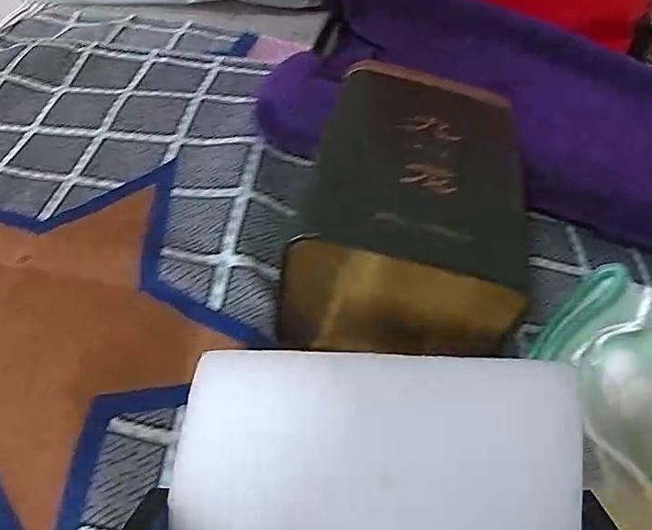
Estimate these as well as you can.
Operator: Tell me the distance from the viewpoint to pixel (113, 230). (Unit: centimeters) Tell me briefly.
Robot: From the viewpoint of this photo, pixel (113, 230) is 23.4 cm away.
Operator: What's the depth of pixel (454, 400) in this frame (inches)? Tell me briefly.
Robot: The camera is separated from pixel (454, 400) by 3.8 in.
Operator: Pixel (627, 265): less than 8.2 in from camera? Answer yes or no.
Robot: no
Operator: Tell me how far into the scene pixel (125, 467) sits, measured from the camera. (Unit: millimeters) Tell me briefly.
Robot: Pixel (125, 467) is at a depth of 167 mm.
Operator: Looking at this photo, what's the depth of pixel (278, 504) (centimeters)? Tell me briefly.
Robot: From the lens, pixel (278, 504) is about 9.4 cm away.
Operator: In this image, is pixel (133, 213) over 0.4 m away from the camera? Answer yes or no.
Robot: no
